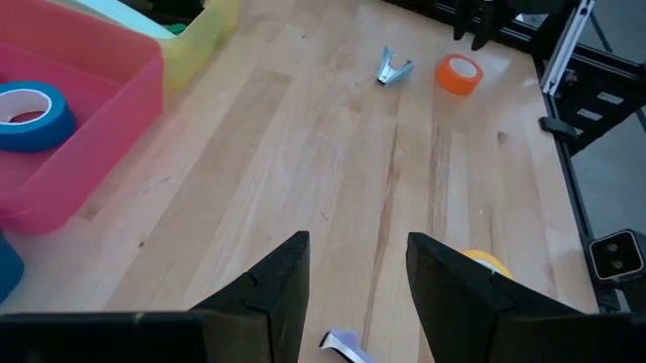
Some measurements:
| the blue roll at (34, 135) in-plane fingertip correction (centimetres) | 25.0 to the left, 0.3 up |
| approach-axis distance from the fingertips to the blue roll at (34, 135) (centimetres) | 16.7 |
